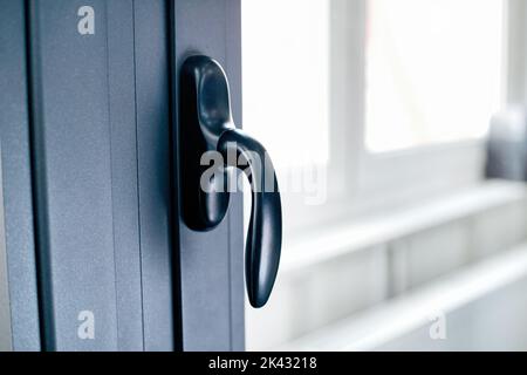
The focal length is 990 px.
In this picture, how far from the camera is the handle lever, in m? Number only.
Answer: 0.718
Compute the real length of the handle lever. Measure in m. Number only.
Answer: 0.180
